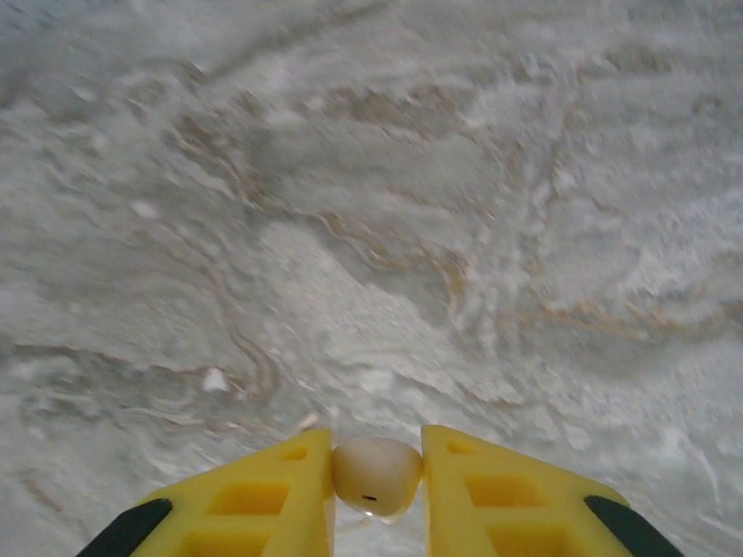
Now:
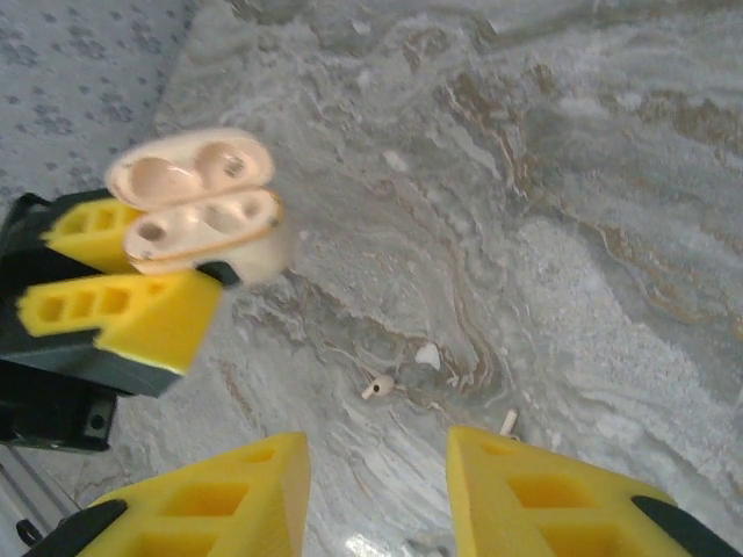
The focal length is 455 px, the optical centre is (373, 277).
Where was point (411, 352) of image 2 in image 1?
[199, 383]
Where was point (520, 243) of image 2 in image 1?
[263, 249]
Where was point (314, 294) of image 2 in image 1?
[98, 363]
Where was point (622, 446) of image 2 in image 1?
[383, 395]
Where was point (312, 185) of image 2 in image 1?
[73, 256]
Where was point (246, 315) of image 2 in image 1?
[35, 411]
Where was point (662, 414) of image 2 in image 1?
[403, 355]
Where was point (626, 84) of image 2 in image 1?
[310, 91]
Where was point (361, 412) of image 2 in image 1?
[169, 461]
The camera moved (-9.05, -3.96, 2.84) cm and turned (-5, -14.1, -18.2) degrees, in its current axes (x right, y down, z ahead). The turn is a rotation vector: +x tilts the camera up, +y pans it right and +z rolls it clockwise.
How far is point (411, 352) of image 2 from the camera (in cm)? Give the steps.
Match in image 1: (199, 383)
Lens distortion: small
Corrected for the turn = (199, 383) rotated by (5, 14.1, 18.2) degrees = (302, 299)
Disparity in x = 302 - 411 = -109 px
Pixels from centre = 302 - 373 = -71 px
Depth = (focal length * move right - pixels from centre * move ahead) / disparity = (455 * (-9.05) - (-71) * 2.84) / (-109) = (-4117.75 - (-201.64)) / (-109) = -3916.11 / (-109) = 35.9 cm
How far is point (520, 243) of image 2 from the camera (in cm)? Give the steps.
Match in image 1: (263, 249)
Lens distortion: small
Corrected for the turn = (263, 249) rotated by (5, 14.1, 18.2) degrees = (395, 195)
Disparity in x = 395 - 520 = -125 px
Pixels from centre = 395 - 373 = 22 px
Depth = (focal length * move right - pixels from centre * move ahead) / disparity = (455 * (-9.05) - 22 * 2.84) / (-125) = (-4117.75 - 62.48) / (-125) = -4180.23 / (-125) = 33.4 cm
